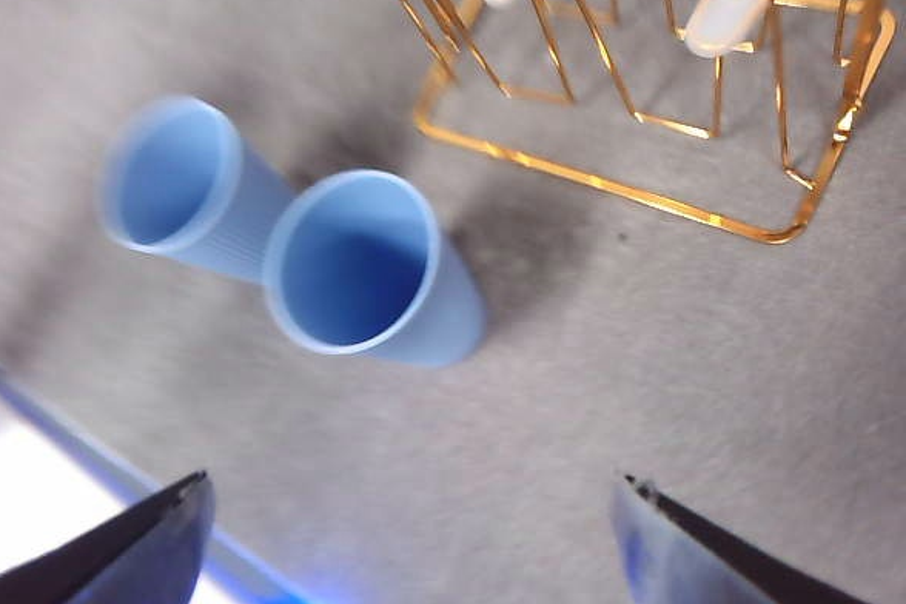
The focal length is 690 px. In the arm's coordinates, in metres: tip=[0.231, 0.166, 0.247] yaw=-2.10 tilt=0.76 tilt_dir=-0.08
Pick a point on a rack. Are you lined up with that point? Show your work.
Rack: at (644, 97)
Spot straight below the gripper: (600, 543)
Offset right in the image ≈ 0.039 m
Offset up in the image ≈ 0.232 m
Image right, in the arm's axes = (cos(yaw), sin(yaw)) = (cos(-2.10), sin(-2.10)) = (-0.505, -0.863)
Image up, in the arm's axes = (-sin(yaw), cos(yaw)) = (0.863, -0.505)
Move = offset right × image right + offset up × image up = 0.039 × (-0.505, -0.863) + 0.232 × (0.863, -0.505) = (0.181, -0.151) m
Target = tip + move = (0.231, 0.166) + (0.181, -0.151) = (0.412, 0.015) m
Distance to move = √(0.181² + (-0.151)²) = 0.236 m
Lined up (within 0.02 m)? 0.236 ≥ 0.02, so no
